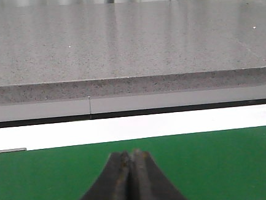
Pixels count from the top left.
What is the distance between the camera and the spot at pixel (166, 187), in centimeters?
8.8 centimetres

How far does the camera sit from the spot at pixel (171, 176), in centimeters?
39.6 centimetres

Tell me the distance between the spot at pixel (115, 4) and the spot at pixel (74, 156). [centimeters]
80.7 centimetres

